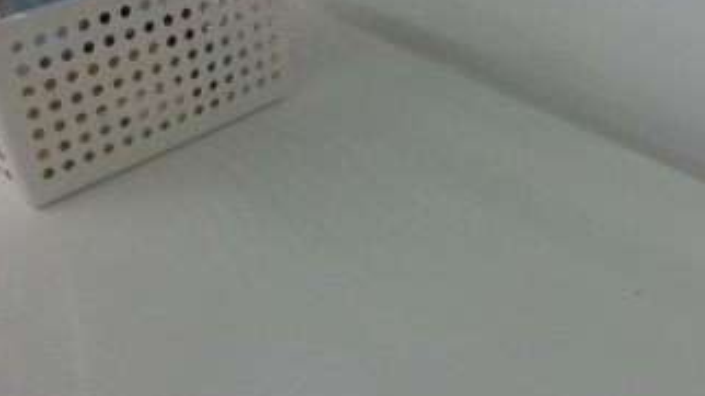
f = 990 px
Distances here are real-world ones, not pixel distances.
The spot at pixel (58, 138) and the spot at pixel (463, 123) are 11.8 in apart.
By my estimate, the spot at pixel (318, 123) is 31.1 in from the camera.
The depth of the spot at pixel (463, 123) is 30.6 in.
